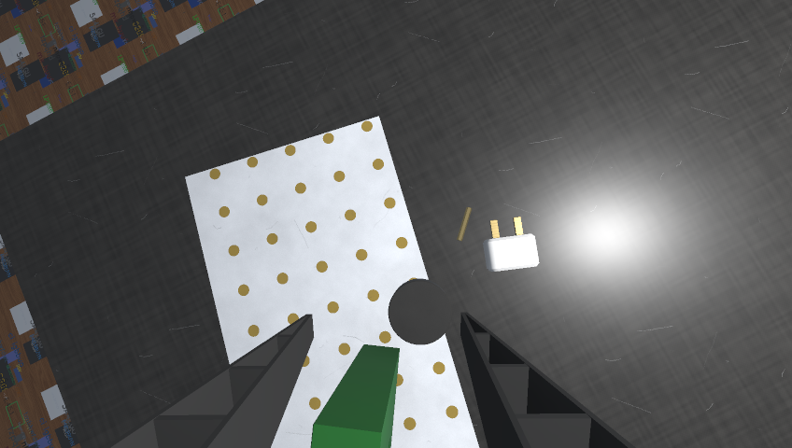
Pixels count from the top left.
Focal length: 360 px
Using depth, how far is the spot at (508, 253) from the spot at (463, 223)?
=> Approx. 5 cm
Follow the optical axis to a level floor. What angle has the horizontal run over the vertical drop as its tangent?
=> Approx. 6°
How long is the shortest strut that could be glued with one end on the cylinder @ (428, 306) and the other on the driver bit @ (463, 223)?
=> Approx. 5 cm
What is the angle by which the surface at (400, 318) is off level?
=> Approx. 0°
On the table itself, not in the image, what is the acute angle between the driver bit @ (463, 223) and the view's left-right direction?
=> Approx. 72°
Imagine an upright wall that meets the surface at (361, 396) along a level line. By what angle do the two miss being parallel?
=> Approx. 0°
